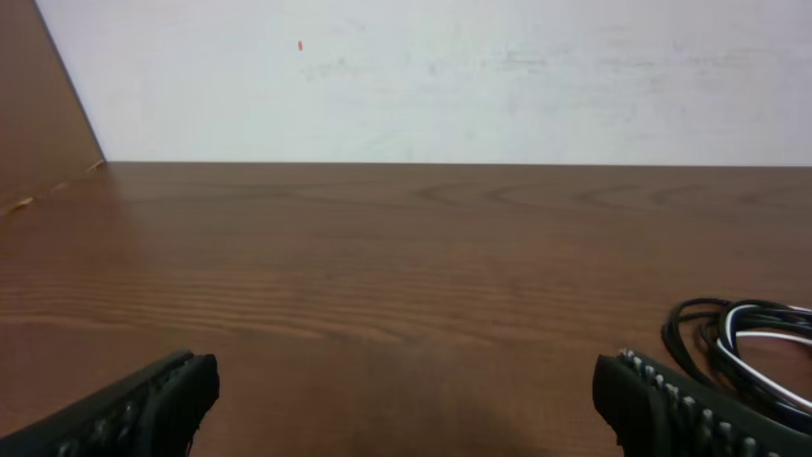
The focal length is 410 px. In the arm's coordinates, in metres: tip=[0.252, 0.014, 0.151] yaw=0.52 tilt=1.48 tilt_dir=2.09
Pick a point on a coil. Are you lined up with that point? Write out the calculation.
Coil: at (744, 342)
Going straight down, the gripper lands: below the image
Error right in the image ≈ 0.254 m
Error up in the image ≈ 0.159 m
Image right, in the arm's axes = (cos(yaw), sin(yaw)) = (cos(0.52), sin(0.52)) = (0.868, 0.497)
Image up, in the arm's axes = (-sin(yaw), cos(yaw)) = (-0.497, 0.868)
Move = error right × image right + error up × image up = 0.254 × (0.868, 0.497) + 0.159 × (-0.497, 0.868) = (0.141, 0.264) m
New position = tip + move = (0.252, 0.014) + (0.141, 0.264) = (0.393, 0.278) m
Distance to move = √(0.141² + 0.264²) = 0.299 m
Lined up (within 0.02 m)? 0.299 ≥ 0.02, so no
